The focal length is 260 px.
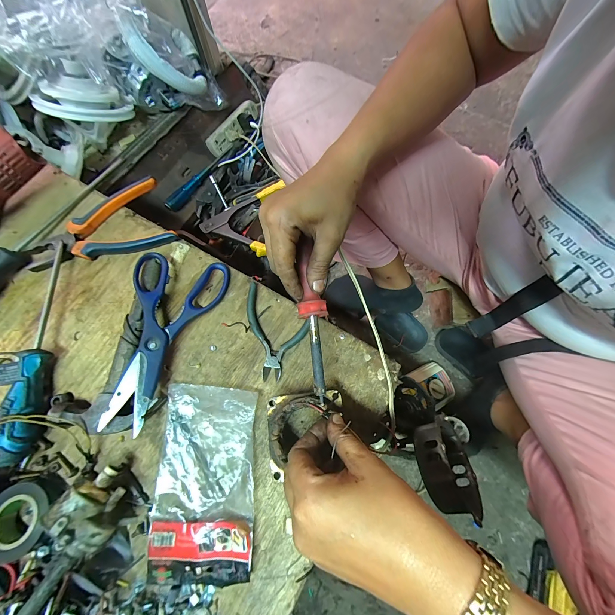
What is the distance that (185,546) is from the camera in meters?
0.248

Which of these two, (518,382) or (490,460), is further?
(490,460)

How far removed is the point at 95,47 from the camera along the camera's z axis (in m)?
0.468

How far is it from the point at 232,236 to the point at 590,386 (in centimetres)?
59.4

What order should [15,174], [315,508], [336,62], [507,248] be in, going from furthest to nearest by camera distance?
[336,62]
[15,174]
[507,248]
[315,508]

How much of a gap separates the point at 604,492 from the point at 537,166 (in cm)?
26.8

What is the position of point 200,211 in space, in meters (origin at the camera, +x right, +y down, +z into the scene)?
(-0.251, -0.226, 0.617)

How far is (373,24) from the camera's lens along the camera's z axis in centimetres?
100.5

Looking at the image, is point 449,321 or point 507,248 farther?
point 449,321

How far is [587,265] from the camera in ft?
0.647

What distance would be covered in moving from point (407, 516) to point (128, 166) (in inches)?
29.08

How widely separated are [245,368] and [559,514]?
0.351m

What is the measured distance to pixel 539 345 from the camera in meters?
0.329

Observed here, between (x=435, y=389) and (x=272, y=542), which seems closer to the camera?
(x=272, y=542)

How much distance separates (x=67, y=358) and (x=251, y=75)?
0.857 m

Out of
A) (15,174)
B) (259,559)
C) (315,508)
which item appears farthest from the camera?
(15,174)

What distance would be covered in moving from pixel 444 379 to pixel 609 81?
519 millimetres

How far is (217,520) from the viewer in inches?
10.00

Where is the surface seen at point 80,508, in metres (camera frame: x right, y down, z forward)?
(-0.194, 0.172, 0.225)

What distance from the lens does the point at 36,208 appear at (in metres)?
0.372

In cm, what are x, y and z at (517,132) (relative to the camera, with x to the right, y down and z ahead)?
(17.2, -14.4, 21.6)

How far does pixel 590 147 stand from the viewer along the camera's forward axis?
0.174 metres

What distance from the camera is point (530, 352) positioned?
0.330 metres
